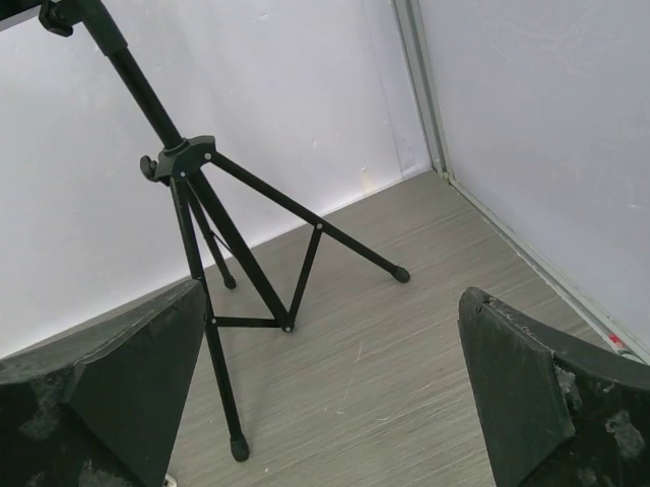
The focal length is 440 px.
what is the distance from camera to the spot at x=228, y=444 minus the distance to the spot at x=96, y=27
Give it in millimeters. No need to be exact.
137
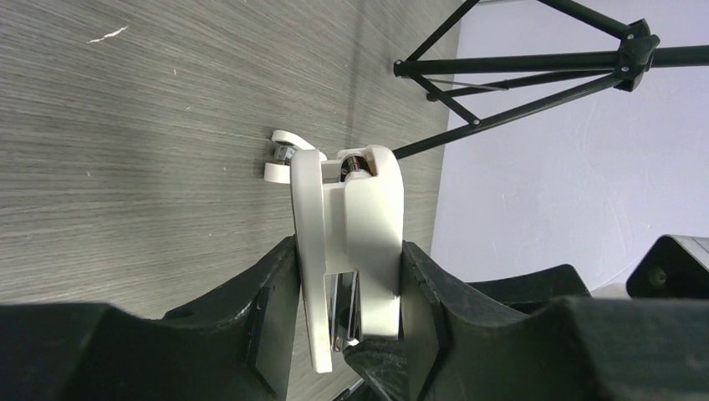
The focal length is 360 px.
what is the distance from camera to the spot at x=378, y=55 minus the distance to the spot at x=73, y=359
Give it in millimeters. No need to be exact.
443
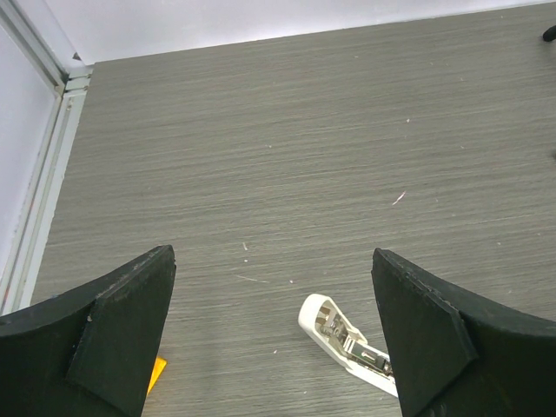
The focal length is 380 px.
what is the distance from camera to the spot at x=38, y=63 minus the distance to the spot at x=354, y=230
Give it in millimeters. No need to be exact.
183
